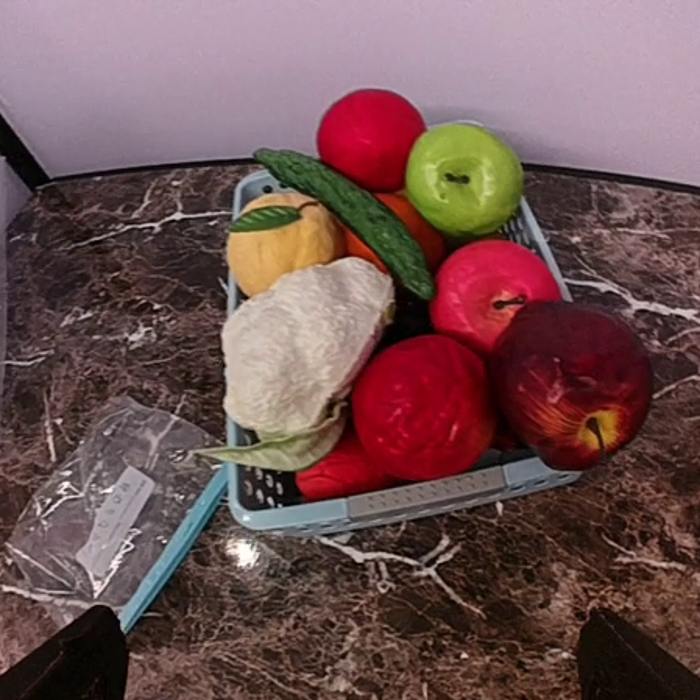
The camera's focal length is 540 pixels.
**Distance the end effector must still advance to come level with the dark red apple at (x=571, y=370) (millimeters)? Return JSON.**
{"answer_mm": 121}

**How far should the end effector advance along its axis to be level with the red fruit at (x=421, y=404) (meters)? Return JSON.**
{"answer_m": 0.150}

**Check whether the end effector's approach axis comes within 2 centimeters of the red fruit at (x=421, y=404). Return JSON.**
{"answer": false}

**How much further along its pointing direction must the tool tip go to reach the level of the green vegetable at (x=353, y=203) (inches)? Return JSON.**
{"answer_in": 10.7}

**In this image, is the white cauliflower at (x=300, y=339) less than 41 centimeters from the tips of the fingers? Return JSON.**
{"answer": true}

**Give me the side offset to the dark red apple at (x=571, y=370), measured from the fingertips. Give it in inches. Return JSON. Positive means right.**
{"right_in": 3.4}

